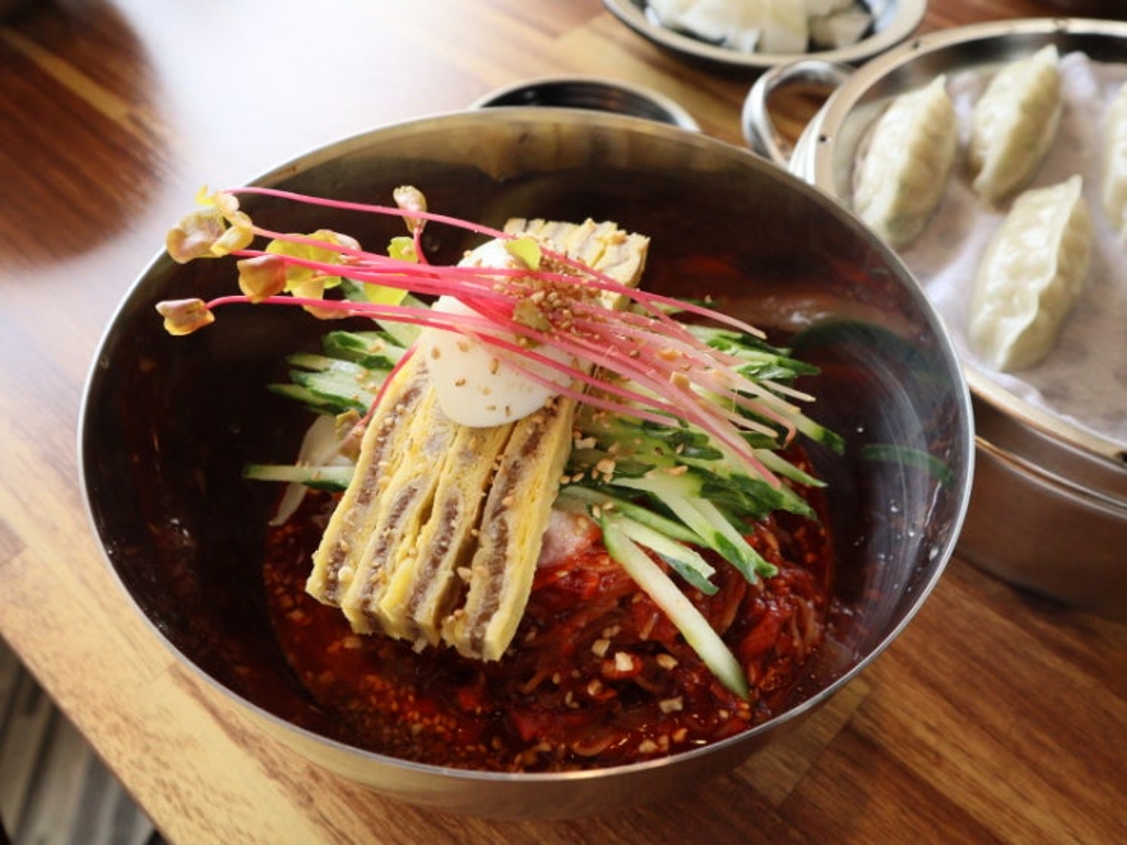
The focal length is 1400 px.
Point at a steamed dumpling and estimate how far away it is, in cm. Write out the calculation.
Position in the image: (1032, 276)
Opposite edges: (995, 369), (1073, 176)
Span in the image = √((1073 - 995)² + (369 - 176)²) = 208 px
True span ≈ 6.3 cm
Depth = focal length × true span / span in the image = 1400 × 6.3 / 208 = 42.4 cm
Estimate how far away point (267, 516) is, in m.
0.367
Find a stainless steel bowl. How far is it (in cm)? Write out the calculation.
Position in the image: (499, 175)
Opposite edges: (87, 478), (948, 345)
Span in the image = √((948 - 87)² + (478 - 345)²) = 871 px
True span ≈ 21.9 cm
Depth = focal length × true span / span in the image = 1400 × 21.9 / 871 = 35.2 cm
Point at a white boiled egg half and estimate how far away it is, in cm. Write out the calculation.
Position in the image: (486, 364)
Opposite edges: (463, 261), (507, 422)
Span in the image = √((507 - 463)² + (422 - 261)²) = 167 px
True span ≈ 3.8 cm
Depth = focal length × true span / span in the image = 1400 × 3.8 / 167 = 31.9 cm
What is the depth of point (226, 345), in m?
0.359
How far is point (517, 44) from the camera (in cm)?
55.6
